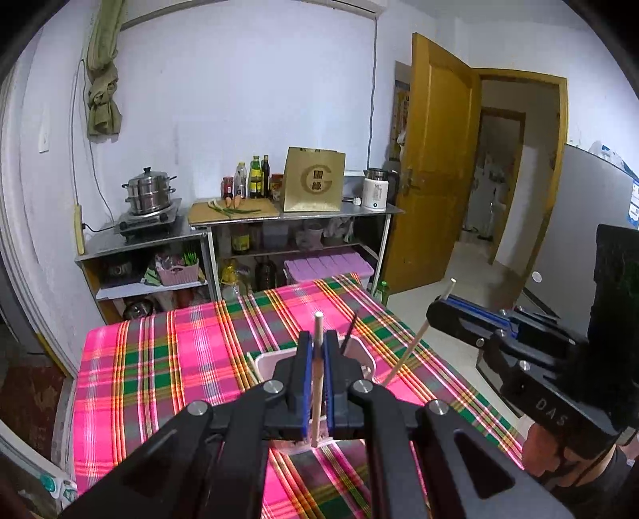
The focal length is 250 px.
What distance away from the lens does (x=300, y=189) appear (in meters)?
1.13

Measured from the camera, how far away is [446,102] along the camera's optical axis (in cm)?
117.9

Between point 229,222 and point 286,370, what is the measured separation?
1050 millimetres

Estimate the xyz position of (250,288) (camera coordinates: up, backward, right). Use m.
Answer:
(-0.095, -1.627, -0.444)

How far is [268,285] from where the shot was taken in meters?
1.67

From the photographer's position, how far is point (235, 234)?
1423 mm

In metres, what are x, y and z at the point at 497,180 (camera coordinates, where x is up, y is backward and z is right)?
(1.555, -3.026, 3.013)

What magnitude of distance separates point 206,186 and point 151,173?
1.352 ft

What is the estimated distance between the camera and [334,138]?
1.47 m

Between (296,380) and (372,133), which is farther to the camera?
(372,133)

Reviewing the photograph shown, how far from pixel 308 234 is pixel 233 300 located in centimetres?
104.9

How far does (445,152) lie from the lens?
55.11 inches

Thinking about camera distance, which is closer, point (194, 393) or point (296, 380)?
point (296, 380)

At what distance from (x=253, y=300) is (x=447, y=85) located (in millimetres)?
1777

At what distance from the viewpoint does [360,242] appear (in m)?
1.72

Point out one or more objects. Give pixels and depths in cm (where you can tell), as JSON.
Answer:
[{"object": "upright chopstick", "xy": [318, 383]}, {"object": "paper bag", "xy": [314, 180], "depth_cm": 111.7}, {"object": "tablecloth", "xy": [160, 359], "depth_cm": 41.2}]

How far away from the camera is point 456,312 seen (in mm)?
124

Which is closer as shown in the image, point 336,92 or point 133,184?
point 133,184
